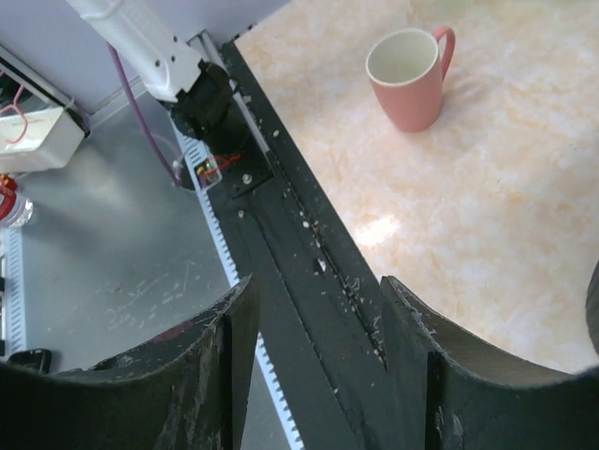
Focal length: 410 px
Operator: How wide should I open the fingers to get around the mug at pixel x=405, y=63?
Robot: Roughly 9.0 cm
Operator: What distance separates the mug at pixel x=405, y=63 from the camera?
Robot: Roughly 49.2 cm
